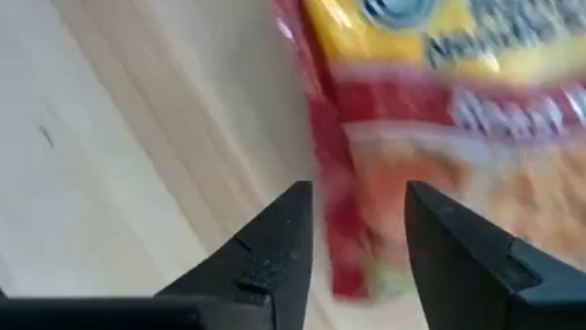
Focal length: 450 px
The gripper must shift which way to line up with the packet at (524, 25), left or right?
My answer: right.
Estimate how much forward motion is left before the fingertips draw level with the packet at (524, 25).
About 33 mm.
